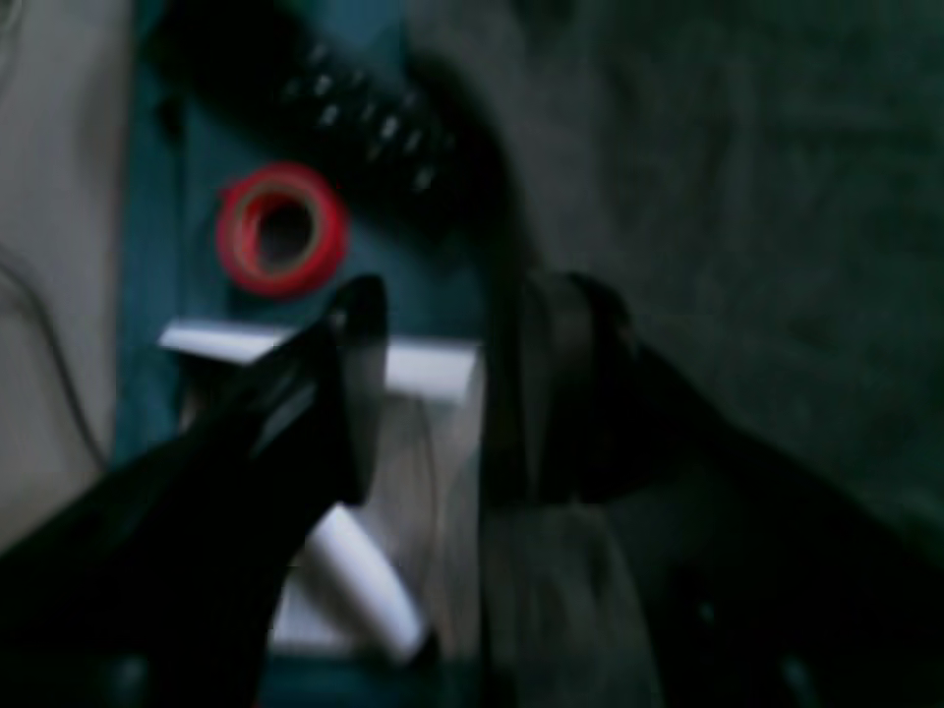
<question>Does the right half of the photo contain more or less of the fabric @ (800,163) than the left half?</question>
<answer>More</answer>
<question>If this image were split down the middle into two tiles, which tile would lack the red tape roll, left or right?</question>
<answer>Right</answer>
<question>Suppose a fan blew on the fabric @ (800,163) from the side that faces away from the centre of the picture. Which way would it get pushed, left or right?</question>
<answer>Left</answer>
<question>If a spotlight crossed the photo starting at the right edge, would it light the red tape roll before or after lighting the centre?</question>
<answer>After</answer>
